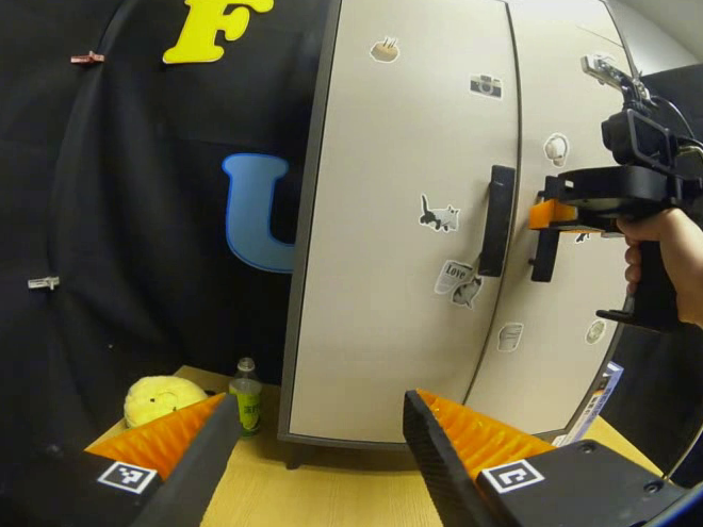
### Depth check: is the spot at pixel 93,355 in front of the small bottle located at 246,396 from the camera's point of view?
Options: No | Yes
No

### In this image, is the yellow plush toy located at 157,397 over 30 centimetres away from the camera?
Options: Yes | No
Yes

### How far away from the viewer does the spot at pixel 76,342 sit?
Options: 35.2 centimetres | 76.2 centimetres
76.2 centimetres

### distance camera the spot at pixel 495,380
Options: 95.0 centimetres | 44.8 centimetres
44.8 centimetres

